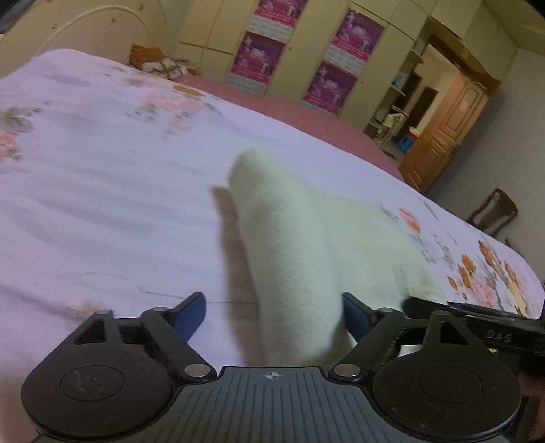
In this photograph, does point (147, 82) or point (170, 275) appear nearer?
point (170, 275)

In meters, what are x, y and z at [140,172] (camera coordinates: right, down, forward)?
(-0.123, -0.059, 0.212)

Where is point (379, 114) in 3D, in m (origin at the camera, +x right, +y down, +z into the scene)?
(1.338, -1.493, 2.707)

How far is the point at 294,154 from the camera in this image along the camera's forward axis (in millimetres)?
377

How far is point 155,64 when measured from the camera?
1234mm

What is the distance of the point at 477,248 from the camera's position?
1.717 feet

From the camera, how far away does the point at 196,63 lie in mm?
1948

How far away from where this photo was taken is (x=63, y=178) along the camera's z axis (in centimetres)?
16.3

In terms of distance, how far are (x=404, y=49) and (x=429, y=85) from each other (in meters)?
3.747

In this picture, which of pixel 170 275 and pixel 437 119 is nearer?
pixel 170 275

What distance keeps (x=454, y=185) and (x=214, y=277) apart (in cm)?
339.2

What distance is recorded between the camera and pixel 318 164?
387mm

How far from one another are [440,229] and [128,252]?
0.544 metres

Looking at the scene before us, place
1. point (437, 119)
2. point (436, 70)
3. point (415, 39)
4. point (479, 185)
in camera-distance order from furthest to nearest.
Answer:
point (436, 70) > point (437, 119) > point (479, 185) > point (415, 39)

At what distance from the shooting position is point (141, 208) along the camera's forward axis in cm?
18.7

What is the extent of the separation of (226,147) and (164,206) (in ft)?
0.455

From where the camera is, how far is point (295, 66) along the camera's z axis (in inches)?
80.54
